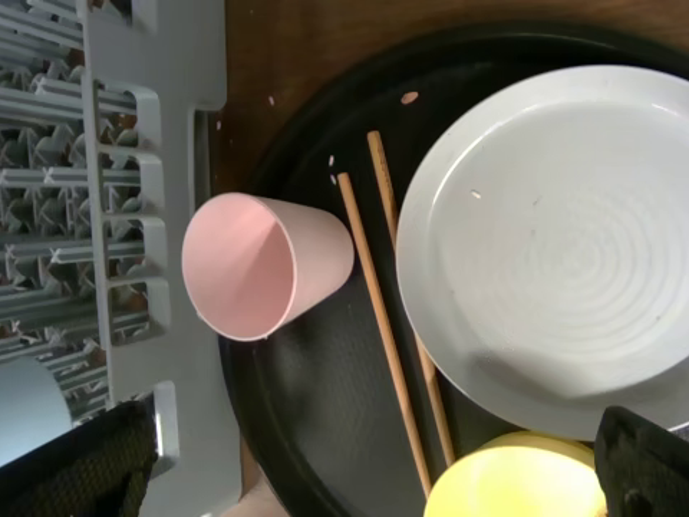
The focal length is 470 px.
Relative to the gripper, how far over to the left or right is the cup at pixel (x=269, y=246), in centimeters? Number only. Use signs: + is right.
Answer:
-6
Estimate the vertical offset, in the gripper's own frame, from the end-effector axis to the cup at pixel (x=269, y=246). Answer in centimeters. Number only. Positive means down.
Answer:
4
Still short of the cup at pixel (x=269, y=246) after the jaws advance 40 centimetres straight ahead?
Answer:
nope
